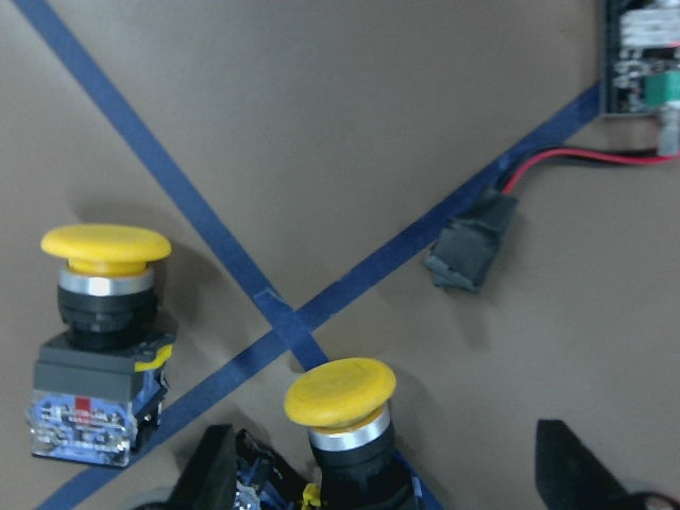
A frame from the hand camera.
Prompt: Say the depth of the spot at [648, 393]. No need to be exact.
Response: 19 cm.

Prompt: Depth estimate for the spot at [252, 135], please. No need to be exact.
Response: 17 cm.

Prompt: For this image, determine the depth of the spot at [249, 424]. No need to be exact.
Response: 19 cm.

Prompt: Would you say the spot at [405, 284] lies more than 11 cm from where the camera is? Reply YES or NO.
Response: YES.

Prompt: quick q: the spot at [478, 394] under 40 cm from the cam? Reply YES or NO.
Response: YES.

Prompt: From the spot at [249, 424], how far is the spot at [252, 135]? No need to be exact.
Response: 11 cm.

